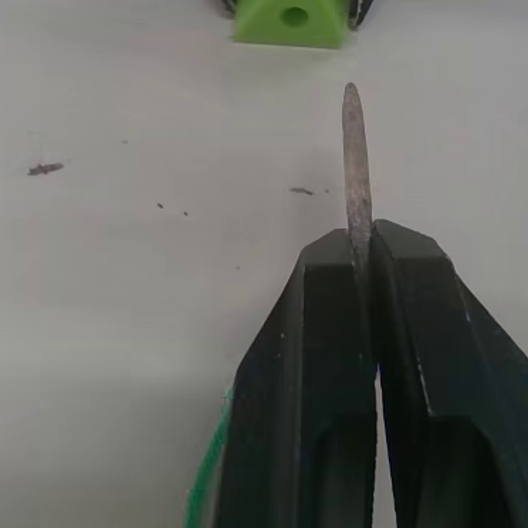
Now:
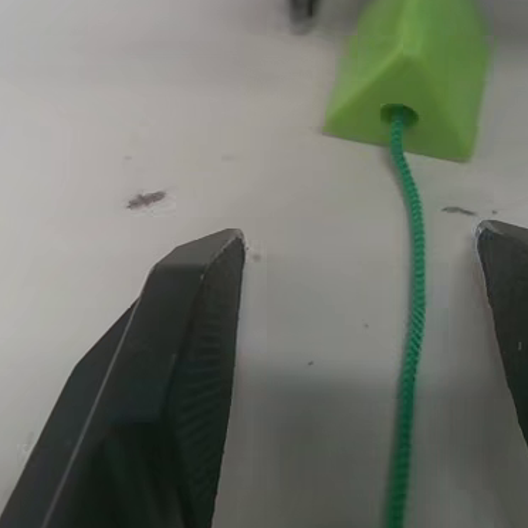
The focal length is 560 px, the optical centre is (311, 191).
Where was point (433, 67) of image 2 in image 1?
moved
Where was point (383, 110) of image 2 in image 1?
moved
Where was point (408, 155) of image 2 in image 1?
moved
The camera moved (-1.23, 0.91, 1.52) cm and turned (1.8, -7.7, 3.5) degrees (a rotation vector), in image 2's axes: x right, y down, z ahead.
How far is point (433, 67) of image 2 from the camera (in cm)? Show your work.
Same point in image 1: it moved, so can't triangulate
Estimated depth ≈ 9.9 cm
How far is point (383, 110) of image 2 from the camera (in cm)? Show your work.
Same point in image 1: it moved, so can't triangulate
Estimated depth ≈ 10.5 cm
